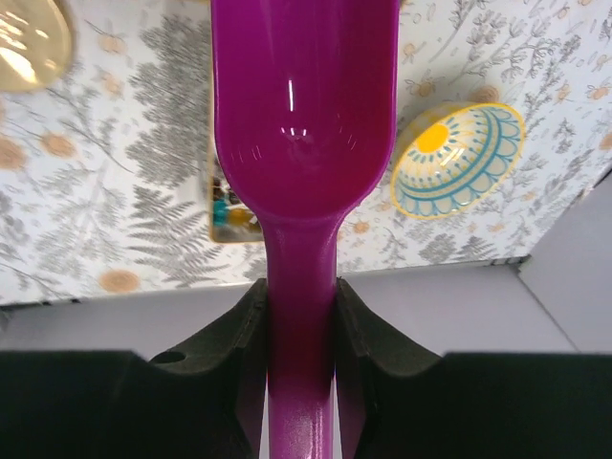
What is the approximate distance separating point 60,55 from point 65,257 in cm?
20.8

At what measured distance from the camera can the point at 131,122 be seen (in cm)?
28.4

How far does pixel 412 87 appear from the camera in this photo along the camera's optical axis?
32.1cm

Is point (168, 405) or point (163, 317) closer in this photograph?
point (168, 405)

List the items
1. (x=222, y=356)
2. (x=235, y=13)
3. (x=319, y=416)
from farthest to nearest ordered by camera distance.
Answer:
1. (x=319, y=416)
2. (x=235, y=13)
3. (x=222, y=356)

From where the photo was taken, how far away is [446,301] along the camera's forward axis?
0.566m

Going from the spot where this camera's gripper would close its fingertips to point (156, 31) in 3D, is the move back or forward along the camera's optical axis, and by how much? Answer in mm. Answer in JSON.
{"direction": "forward", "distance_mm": 94}

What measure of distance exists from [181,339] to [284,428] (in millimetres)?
363

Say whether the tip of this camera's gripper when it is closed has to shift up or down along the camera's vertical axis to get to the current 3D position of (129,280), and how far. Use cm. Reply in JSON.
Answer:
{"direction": "down", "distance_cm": 3.3}

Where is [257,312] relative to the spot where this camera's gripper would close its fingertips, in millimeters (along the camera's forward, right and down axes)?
(-47, -12, 2)

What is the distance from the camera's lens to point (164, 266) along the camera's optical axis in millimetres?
409

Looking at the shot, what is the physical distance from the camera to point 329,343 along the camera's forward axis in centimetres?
12.1

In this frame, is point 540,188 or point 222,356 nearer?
point 222,356

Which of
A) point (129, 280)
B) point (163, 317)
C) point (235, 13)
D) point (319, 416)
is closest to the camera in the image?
point (235, 13)

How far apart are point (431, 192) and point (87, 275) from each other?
366mm

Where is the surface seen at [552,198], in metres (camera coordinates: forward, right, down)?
(0.491, 0.324, -0.047)

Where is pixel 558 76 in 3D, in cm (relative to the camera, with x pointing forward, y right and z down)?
(34.9, 23.8, -14.8)

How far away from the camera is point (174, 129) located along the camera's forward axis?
0.974ft

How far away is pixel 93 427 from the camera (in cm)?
3.0

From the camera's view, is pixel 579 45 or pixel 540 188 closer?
pixel 579 45

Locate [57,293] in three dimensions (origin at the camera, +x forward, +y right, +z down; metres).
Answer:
(0.399, -0.267, 0.064)

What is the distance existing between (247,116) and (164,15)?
0.626 ft

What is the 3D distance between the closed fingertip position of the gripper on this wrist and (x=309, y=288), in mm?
36

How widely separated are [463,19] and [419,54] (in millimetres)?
39

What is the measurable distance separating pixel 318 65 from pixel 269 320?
0.241 ft

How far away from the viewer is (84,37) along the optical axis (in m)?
0.236

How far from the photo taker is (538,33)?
31.2 cm
